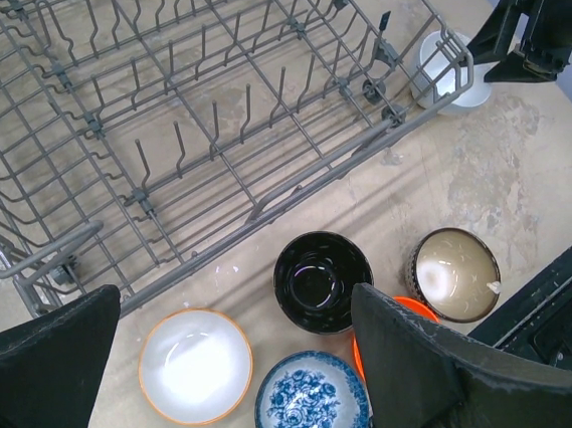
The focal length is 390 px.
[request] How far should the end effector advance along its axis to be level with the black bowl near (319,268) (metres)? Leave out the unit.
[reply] 0.199
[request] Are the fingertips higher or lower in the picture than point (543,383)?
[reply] higher
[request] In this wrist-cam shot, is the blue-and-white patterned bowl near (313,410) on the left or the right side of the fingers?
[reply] right
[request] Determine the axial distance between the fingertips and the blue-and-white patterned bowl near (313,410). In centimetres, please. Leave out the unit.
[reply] 6.1
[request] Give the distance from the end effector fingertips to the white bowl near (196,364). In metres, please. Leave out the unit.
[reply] 0.310
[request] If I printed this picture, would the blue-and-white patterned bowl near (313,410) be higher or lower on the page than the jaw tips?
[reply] lower
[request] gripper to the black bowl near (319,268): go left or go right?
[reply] right
